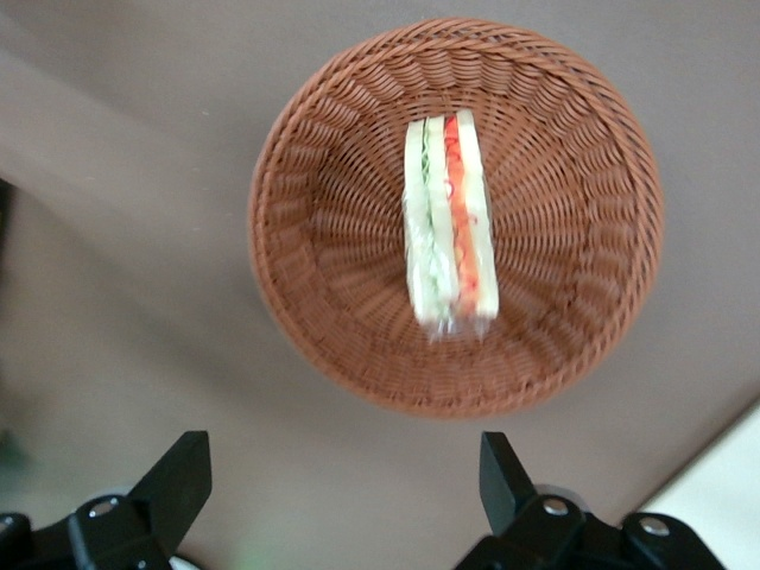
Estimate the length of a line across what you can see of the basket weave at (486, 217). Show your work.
Actual size ≈ 28.8 cm
Endpoints: (249, 217), (662, 217)
Apparent size = 662 − 249 = 413 px
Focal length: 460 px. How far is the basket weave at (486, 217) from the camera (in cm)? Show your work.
Depth = focal length × actual size ÷ apparent size = 460 × 28.8 ÷ 413 = 32.1 cm
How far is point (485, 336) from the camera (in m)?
0.400
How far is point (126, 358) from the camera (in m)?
0.479
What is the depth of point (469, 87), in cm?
33.1
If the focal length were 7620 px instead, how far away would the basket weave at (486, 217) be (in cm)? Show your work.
Depth = focal length × actual size ÷ apparent size = 7620 × 28.8 ÷ 413 = 531.4 cm
